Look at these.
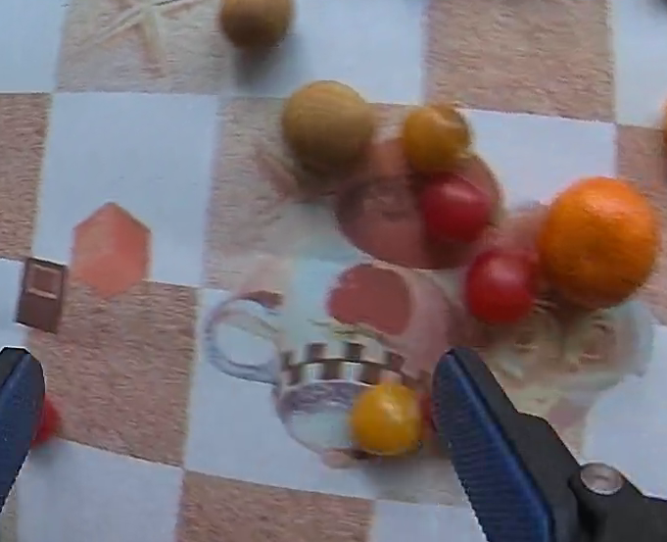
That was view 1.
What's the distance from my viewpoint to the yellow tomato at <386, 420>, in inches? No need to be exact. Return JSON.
{"estimate_in": 7}
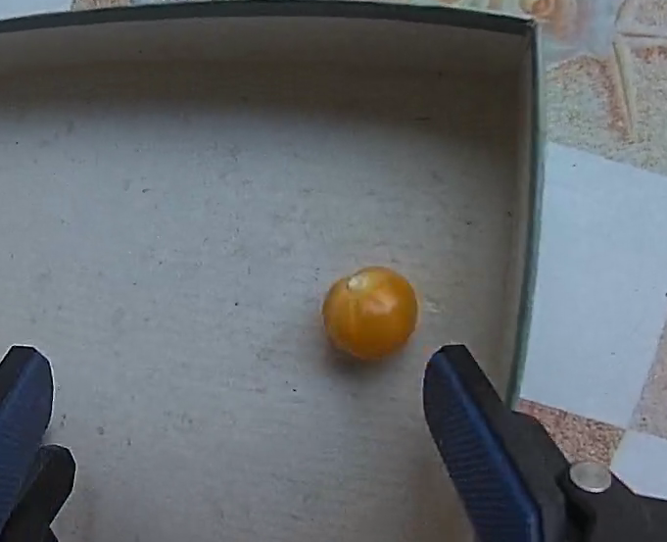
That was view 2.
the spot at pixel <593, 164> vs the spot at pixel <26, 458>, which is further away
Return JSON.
{"estimate": "spot at pixel <593, 164>"}
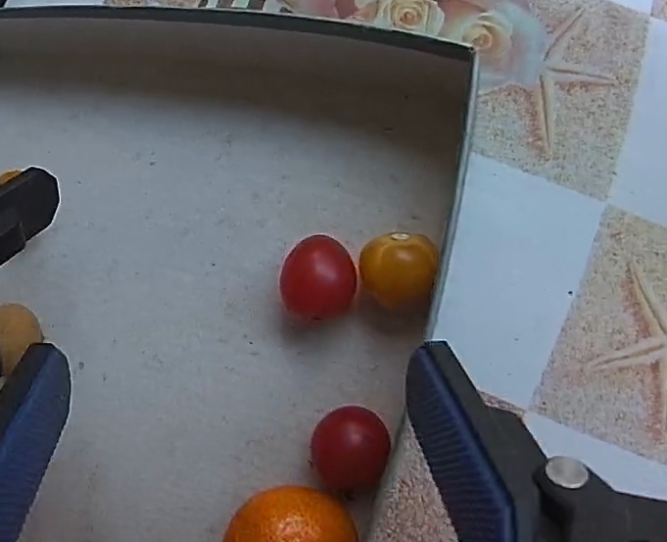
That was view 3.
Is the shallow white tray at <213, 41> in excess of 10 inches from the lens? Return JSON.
{"estimate": false}
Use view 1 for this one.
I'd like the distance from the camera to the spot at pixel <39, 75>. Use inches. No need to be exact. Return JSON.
{"estimate_in": 8}
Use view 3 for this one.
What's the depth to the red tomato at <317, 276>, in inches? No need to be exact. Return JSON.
{"estimate_in": 6}
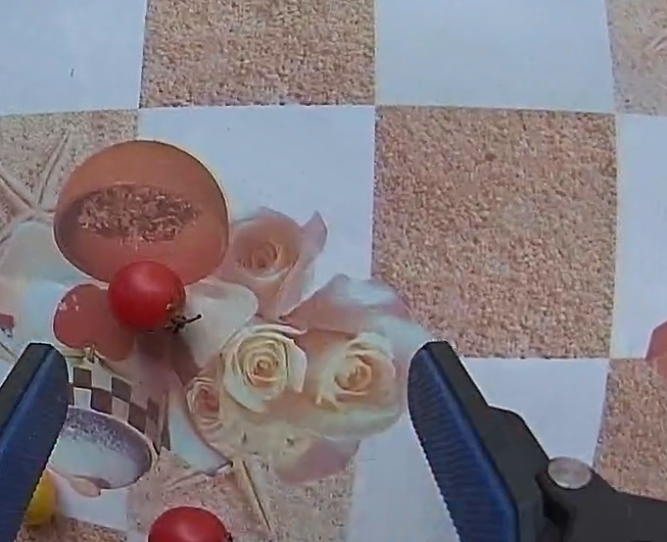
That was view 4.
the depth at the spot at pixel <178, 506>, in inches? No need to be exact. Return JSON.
{"estimate_in": 6}
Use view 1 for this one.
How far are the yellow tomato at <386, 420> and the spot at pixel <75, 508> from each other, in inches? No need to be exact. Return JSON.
{"estimate_in": 5}
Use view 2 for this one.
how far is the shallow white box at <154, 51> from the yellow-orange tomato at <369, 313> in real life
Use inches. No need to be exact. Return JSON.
{"estimate_in": 4}
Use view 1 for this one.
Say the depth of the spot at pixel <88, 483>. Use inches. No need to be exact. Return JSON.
{"estimate_in": 8}
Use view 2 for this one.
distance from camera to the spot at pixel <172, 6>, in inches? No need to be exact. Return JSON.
{"estimate_in": 5}
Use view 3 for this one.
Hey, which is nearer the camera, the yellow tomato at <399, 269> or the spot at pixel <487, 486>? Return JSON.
{"estimate": "spot at pixel <487, 486>"}
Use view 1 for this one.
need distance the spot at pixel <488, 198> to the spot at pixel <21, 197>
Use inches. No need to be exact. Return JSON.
{"estimate_in": 6}
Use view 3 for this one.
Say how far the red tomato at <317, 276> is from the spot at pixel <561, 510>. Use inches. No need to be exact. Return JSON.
{"estimate_in": 4}
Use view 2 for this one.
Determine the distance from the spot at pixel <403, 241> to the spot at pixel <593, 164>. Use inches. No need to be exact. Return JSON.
{"estimate_in": 2}
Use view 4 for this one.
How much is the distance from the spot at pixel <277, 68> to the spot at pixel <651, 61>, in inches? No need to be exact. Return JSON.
{"estimate_in": 4}
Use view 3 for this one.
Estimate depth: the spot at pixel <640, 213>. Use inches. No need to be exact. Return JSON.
{"estimate_in": 6}
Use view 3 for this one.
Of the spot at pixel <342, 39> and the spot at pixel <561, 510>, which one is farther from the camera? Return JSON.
{"estimate": "spot at pixel <342, 39>"}
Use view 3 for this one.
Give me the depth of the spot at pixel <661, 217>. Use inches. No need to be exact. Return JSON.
{"estimate_in": 6}
